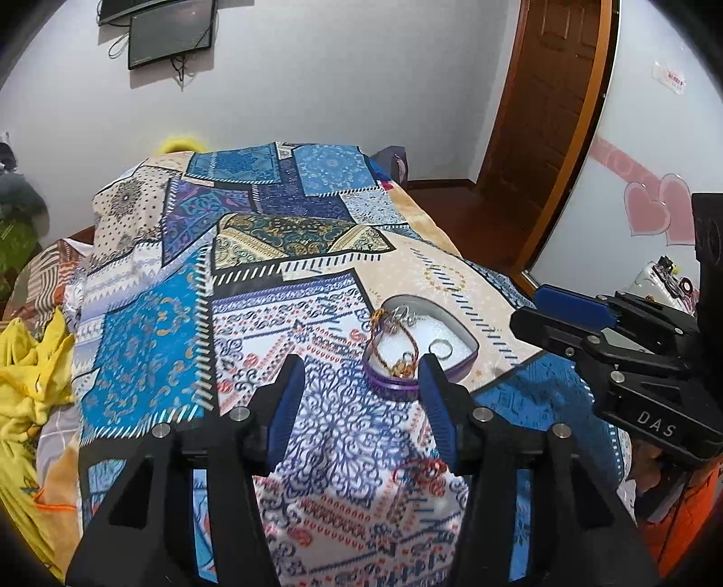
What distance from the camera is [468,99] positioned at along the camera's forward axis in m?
1.50

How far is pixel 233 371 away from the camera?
0.23m

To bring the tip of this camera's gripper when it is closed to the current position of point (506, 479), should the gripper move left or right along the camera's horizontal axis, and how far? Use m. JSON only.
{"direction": "right", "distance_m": 0.035}

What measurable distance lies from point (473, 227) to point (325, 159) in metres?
1.30

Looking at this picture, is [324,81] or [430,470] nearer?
[430,470]

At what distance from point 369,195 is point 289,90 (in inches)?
36.47

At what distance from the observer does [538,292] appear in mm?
153

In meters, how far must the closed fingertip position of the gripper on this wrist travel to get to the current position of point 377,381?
0.09

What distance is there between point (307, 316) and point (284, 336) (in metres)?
0.03

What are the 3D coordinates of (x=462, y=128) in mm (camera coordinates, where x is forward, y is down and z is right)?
(1692, -1188, 738)

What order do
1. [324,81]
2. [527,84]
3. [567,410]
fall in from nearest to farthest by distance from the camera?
[567,410]
[324,81]
[527,84]

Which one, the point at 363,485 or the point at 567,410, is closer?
the point at 363,485

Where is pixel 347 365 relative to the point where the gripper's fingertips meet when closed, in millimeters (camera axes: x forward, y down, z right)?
(118, 33, -13)

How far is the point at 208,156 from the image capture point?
0.63 m

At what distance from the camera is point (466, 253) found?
1477mm

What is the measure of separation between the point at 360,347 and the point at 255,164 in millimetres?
648

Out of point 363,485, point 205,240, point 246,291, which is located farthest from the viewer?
point 205,240

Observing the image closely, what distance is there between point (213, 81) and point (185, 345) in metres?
1.29

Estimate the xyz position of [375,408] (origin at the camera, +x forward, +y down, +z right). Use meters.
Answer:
(0.217, 0.098, 0.011)

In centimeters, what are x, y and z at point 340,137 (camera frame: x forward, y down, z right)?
(139.0, -85.9, -12.4)

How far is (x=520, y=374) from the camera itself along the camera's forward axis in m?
0.23

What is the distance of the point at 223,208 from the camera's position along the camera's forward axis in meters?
0.48

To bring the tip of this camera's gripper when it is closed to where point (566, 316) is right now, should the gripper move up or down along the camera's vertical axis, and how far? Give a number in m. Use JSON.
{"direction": "up", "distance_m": 0.019}

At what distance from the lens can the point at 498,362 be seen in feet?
0.80

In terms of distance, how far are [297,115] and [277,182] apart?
0.83m

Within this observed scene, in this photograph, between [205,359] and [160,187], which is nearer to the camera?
[205,359]

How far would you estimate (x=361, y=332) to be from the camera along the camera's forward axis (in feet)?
0.92
